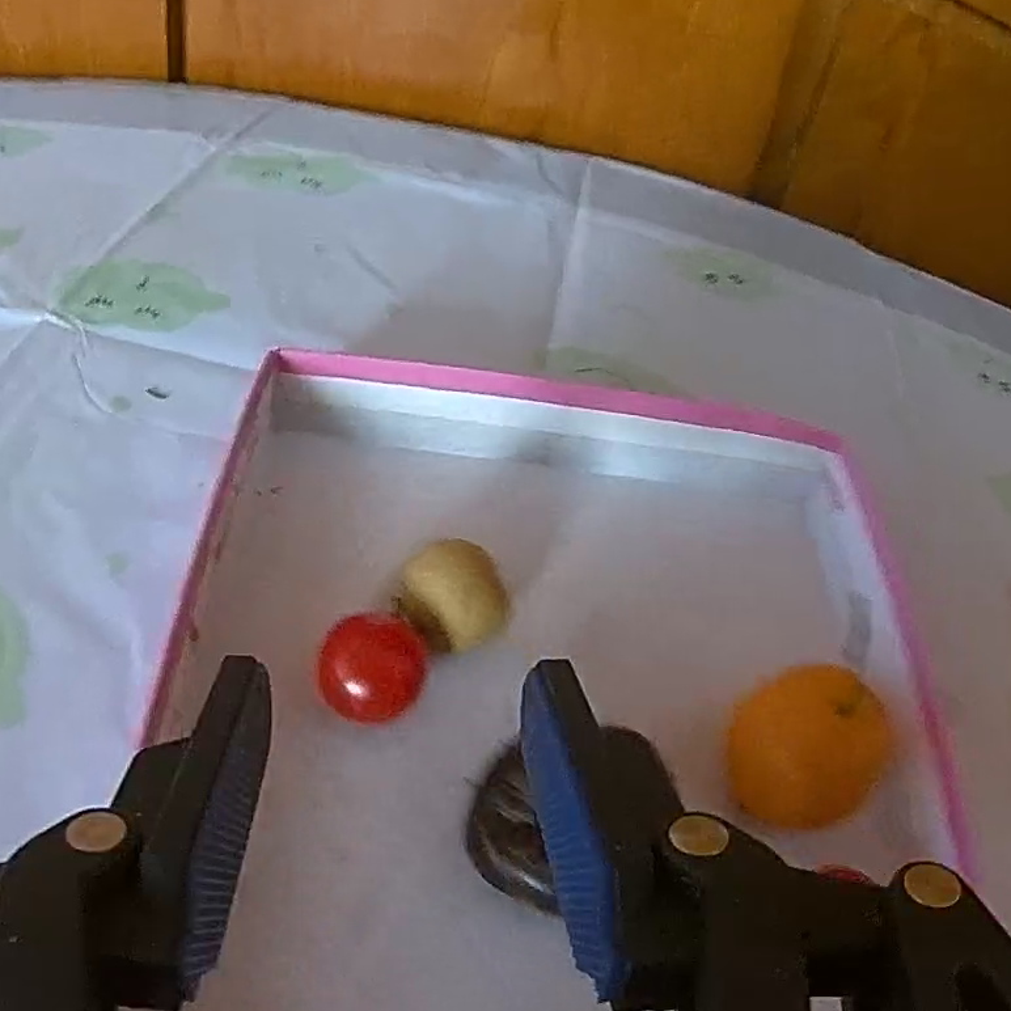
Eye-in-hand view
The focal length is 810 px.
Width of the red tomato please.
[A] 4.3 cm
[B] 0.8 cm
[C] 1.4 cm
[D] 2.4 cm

[D]

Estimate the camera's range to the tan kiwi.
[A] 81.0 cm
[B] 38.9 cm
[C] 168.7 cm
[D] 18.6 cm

[D]

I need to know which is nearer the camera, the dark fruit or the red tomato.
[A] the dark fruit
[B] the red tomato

[A]

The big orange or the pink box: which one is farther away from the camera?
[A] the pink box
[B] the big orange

[A]

